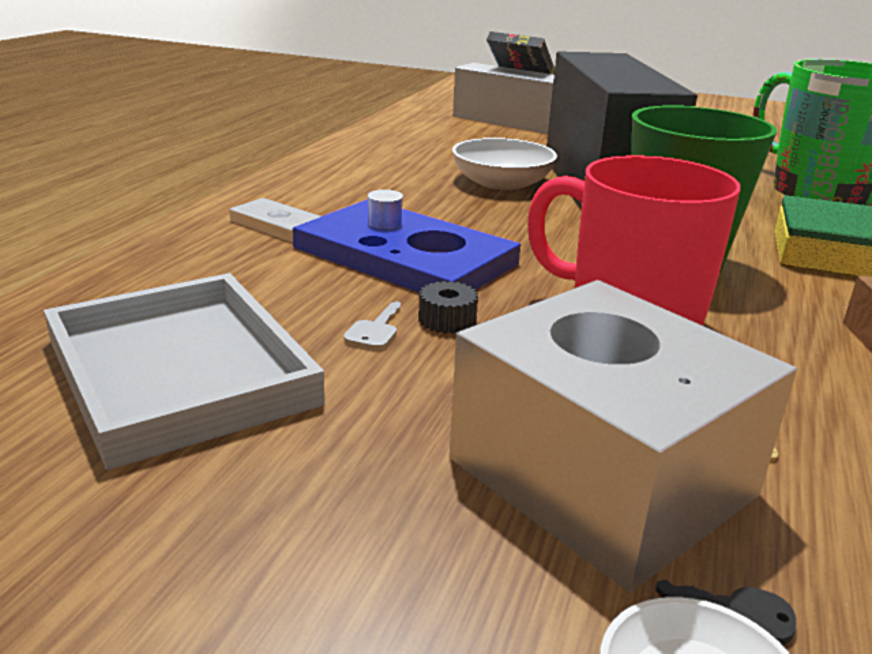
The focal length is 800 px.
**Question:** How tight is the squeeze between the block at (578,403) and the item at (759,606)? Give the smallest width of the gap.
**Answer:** Around 0.4 cm

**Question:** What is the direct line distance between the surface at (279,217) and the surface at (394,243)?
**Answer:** Around 10.2 cm

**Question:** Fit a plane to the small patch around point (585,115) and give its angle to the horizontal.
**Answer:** Around 90 deg

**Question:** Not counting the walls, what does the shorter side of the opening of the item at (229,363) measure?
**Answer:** Around 8.4 cm

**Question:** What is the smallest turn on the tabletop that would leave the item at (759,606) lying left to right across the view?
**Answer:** Around 20 deg

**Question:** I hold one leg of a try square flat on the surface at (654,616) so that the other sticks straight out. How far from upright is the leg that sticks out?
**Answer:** Around 49 deg

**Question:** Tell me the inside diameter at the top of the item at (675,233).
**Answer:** Around 7.4 cm

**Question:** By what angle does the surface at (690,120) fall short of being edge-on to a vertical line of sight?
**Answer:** Around 8 deg

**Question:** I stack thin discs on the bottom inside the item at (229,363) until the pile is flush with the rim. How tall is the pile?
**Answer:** Around 1.3 cm

